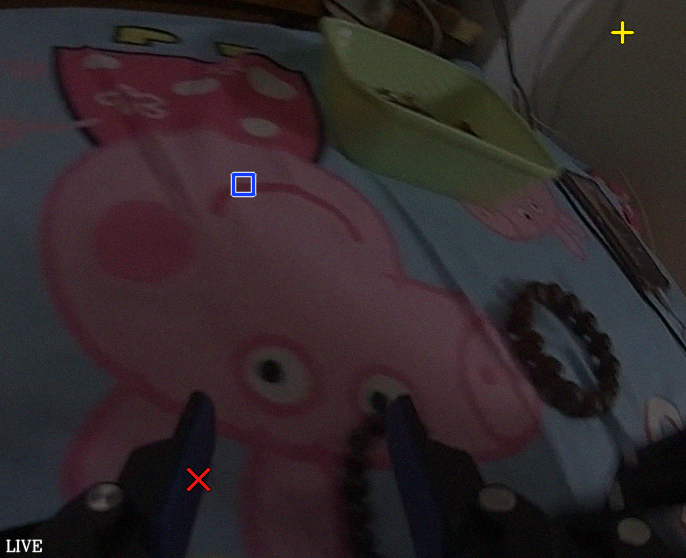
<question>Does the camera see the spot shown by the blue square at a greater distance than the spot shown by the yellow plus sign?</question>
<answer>no</answer>
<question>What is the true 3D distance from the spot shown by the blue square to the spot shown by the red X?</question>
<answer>Estimated: 16.7 centimeters.</answer>
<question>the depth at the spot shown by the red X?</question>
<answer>The depth is 9.4 centimeters.</answer>
